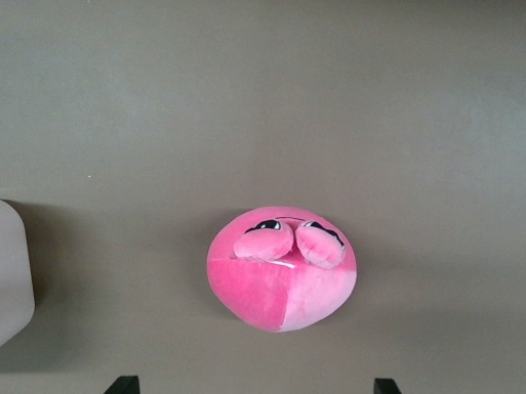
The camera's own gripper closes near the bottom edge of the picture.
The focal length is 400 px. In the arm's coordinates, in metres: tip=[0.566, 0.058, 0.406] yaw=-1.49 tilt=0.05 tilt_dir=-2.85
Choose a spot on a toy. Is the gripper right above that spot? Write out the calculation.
Toy: at (281, 265)
Spot straight below the gripper: (272, 258)
Error right in the picture ≈ 0.010 m
Error up in the picture ≈ -0.008 m
Picture right, in the arm's axes = (cos(yaw), sin(yaw)) = (cos(-1.49), sin(-1.49)) = (0.081, -0.997)
Picture up, in the arm's axes = (-sin(yaw), cos(yaw)) = (0.997, 0.081)
Move = error right × picture right + error up × picture up = 0.010 × (0.081, -0.997) + (-0.008) × (0.997, 0.081) = (-0.007, -0.011) m
Goal = tip + move = (0.566, 0.058) + (-0.007, -0.011) = (0.559, 0.047) m
Distance to move = √((-0.007)² + (-0.011)²) = 0.013 m
Lined up (within 0.02 m)? 0.013 < 0.02, so yes
